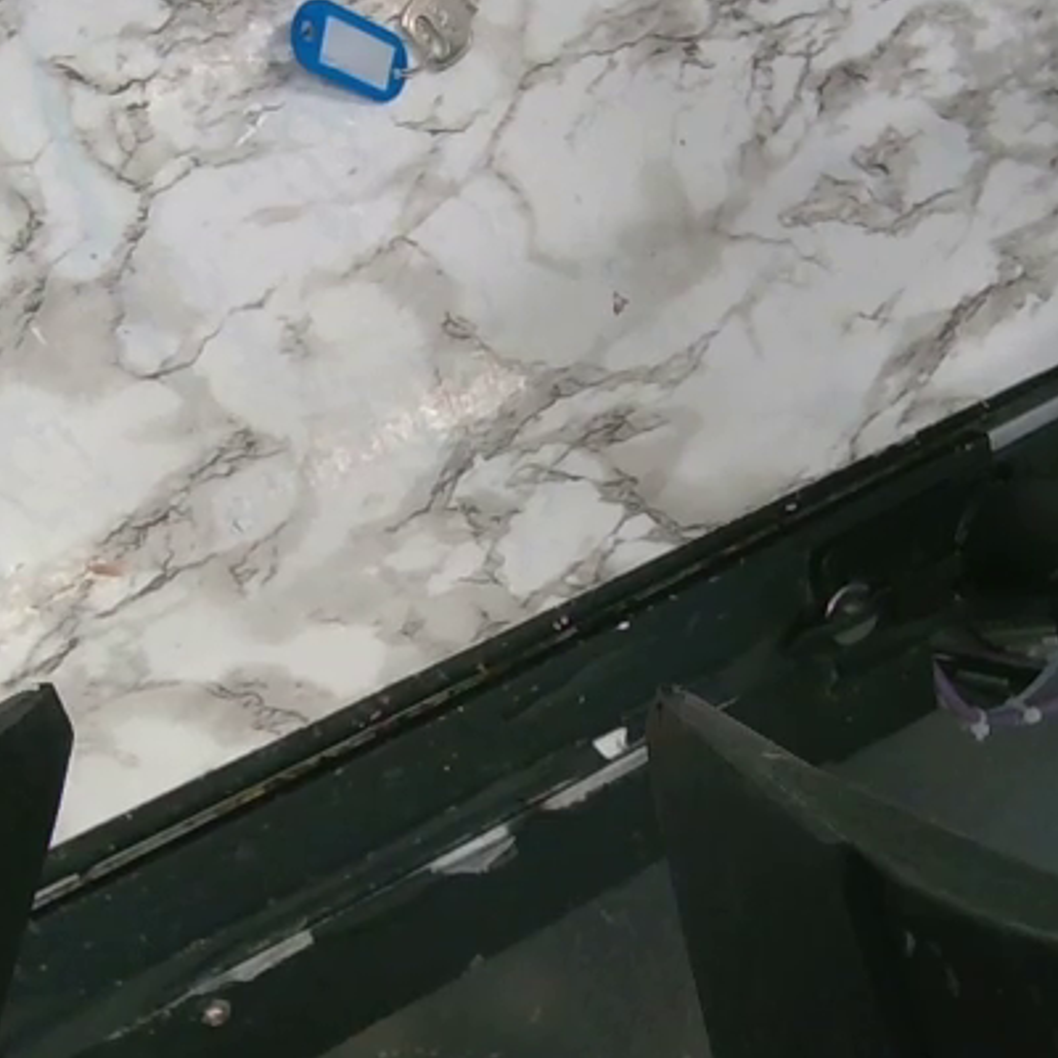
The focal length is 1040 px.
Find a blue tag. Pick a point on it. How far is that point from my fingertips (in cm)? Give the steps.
Where the fingertips would meet: at (354, 720), depth ~ 14.9 cm
Blue tag: at (342, 46), depth ~ 33.8 cm
Forward = object depth - fingertip depth = 33.8 - 14.9 = 18.9 cm
Right of the fingertips ~ -1.2 cm
Down from the fingertips ~ -19.7 cm
Distance = sqrt(forward**2 + right**2 + down**2) = sqrt(18.9**2 + (-1.2)**2 + (-19.7)**2) = 27.3 cm
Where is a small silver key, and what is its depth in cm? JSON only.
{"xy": [435, 19], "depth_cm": 35.5}
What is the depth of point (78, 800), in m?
0.39
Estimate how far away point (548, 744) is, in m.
0.46
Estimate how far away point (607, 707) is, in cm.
46.2
